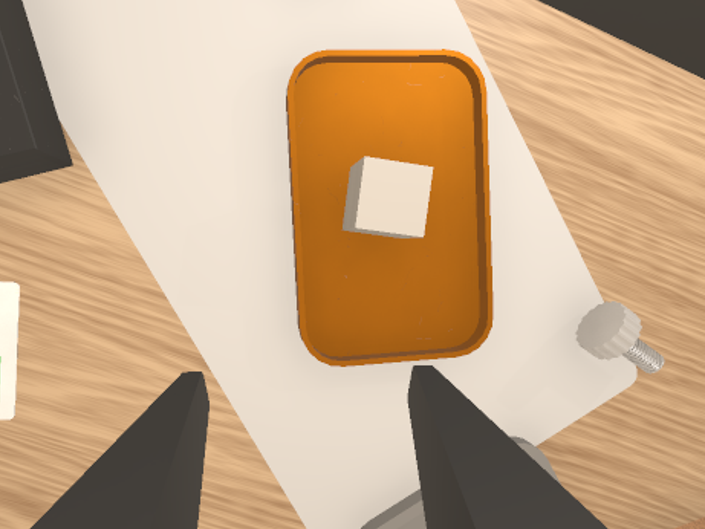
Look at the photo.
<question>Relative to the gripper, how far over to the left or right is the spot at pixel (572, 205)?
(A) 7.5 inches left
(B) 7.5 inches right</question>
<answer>(B) 7.5 inches right</answer>
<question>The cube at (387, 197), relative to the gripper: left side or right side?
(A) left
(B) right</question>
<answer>(B) right</answer>
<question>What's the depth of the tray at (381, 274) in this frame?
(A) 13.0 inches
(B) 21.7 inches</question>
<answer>(A) 13.0 inches</answer>
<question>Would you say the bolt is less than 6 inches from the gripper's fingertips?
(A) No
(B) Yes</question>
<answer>(A) No</answer>
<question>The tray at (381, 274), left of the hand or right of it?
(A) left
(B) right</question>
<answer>(B) right</answer>
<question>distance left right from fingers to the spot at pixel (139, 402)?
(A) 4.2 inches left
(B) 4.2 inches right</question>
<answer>(A) 4.2 inches left</answer>
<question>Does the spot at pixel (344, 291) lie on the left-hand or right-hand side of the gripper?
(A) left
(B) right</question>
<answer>(B) right</answer>
